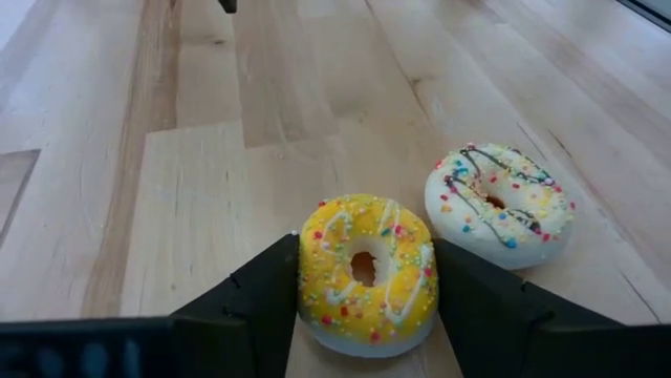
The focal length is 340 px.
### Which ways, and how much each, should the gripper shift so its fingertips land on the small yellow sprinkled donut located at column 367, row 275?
The small yellow sprinkled donut located at column 367, row 275 is 0.1 centimetres to the left, 0.3 centimetres down and 0.9 centimetres back.

